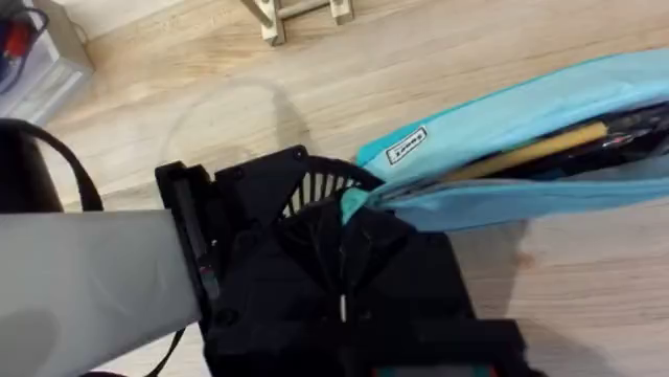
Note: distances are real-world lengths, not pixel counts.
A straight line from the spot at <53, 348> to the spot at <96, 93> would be thirty-eight centimetres long.
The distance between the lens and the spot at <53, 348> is thirteen centimetres.
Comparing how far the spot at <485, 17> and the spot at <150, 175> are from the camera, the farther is the spot at <150, 175>.
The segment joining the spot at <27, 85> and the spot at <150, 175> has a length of eighteen centimetres.
